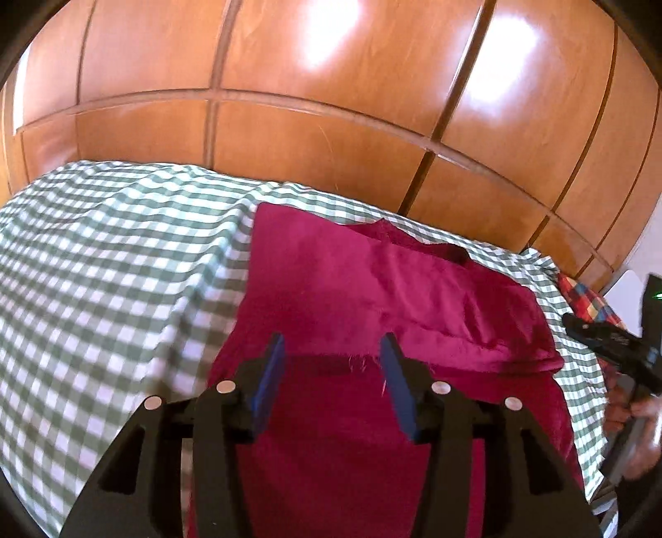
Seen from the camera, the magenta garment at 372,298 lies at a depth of 0.21 m.
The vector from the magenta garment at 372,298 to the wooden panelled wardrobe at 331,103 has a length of 0.33 m.
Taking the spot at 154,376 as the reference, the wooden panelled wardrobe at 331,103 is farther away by 0.21 m.
